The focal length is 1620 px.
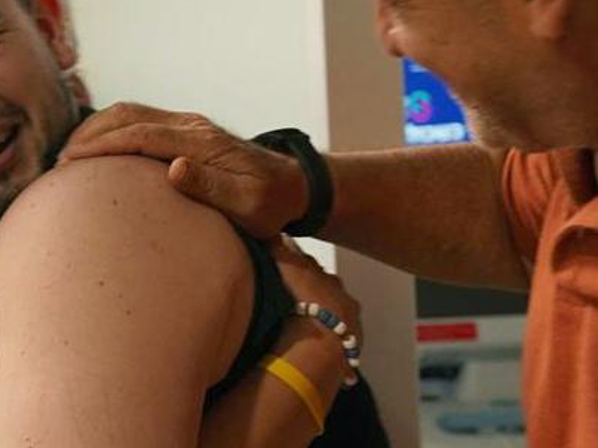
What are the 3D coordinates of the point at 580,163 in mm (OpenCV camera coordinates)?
(198, -42, 1139)

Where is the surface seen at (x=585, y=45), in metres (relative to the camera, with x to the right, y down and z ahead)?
(0.17, -0.11, 0.97)

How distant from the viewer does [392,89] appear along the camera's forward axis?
1.30 metres

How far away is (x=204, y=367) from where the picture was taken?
94cm

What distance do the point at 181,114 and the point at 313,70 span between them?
0.63 feet

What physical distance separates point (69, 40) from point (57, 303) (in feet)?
1.44

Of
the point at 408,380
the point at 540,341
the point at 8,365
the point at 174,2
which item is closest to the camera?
the point at 8,365

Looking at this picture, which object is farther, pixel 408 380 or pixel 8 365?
pixel 408 380

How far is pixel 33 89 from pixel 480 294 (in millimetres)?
1740

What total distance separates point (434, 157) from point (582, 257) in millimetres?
283

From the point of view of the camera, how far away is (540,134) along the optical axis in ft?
3.37

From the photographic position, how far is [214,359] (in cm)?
96

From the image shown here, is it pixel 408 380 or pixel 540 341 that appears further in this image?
pixel 408 380

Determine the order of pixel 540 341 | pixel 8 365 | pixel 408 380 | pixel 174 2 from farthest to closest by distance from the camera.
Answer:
pixel 174 2, pixel 408 380, pixel 540 341, pixel 8 365

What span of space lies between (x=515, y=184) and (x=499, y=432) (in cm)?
129

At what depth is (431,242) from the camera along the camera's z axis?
129 cm

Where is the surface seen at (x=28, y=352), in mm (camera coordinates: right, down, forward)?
(-146, 69, 884)

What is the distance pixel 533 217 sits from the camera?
132 centimetres

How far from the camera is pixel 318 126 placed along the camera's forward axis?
4.24 feet

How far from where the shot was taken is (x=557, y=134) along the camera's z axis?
40.3 inches

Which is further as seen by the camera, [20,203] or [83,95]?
[83,95]

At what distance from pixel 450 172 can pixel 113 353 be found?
1.64 feet

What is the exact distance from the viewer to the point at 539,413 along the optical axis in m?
1.08
